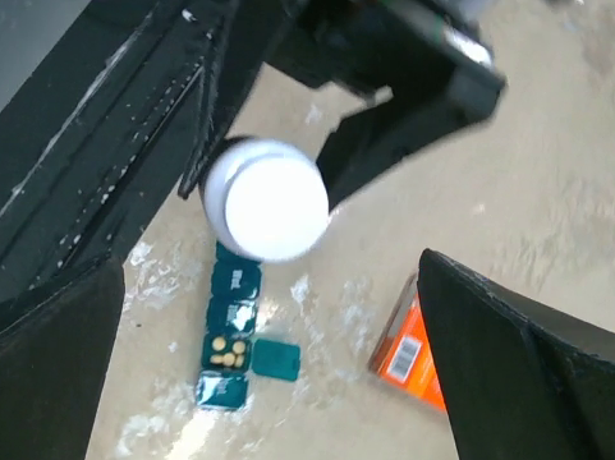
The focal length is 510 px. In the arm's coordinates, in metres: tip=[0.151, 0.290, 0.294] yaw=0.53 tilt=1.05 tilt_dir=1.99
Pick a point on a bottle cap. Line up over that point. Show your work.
Bottle cap: pixel (267, 198)
Going straight down, the gripper lands at: (209, 276)
Offset right in the picture: about 0.005 m
Offset up in the picture: about 0.024 m
Picture right, in the arm's axes = (cos(yaw), sin(yaw)) = (cos(0.53), sin(0.53)) = (0.863, 0.506)
Picture up, in the arm's axes = (-sin(yaw), cos(yaw)) = (-0.506, 0.863)
Move = offset right * picture right + offset up * picture up = 0.005 * (0.863, 0.506) + 0.024 * (-0.506, 0.863) = (-0.008, 0.023) m
New position = tip + move = (0.151, 0.290) + (-0.008, 0.023) = (0.143, 0.313) m
Length of the move = sqrt((-0.008)^2 + 0.023^2) = 0.024 m
Lined up to begin with (within 0.02 m)? 0.024 >= 0.02, so no
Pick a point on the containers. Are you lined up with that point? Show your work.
Containers: pixel (235, 323)
Going straight down, the gripper lands at: (209, 276)
Offset right in the picture: about 0.022 m
Offset up in the picture: about -0.038 m
Picture right, in the arm's axes = (cos(yaw), sin(yaw)) = (cos(0.53), sin(0.53)) = (0.863, 0.506)
Picture up, in the arm's axes = (-sin(yaw), cos(yaw)) = (-0.506, 0.863)
Move = offset right * picture right + offset up * picture up = 0.022 * (0.863, 0.506) + (-0.038) * (-0.506, 0.863) = (0.038, -0.022) m
New position = tip + move = (0.151, 0.290) + (0.038, -0.022) = (0.189, 0.268) m
Length of the move = sqrt(0.038^2 + (-0.022)^2) = 0.044 m
Lined up (within 0.02 m)? 0.044 >= 0.02, so no
